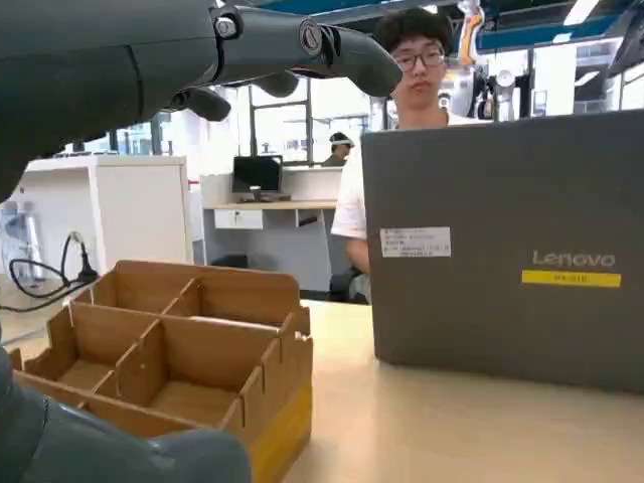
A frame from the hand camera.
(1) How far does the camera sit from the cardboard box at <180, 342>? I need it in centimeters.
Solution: approx. 31.6 cm
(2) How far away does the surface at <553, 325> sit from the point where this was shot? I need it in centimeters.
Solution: approx. 39.7 cm
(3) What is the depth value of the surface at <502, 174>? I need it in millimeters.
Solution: approx. 373 mm
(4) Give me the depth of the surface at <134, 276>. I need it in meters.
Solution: approx. 0.387 m
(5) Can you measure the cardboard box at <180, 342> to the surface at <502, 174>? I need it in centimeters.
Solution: approx. 29.4 cm
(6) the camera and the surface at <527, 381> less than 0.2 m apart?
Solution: no
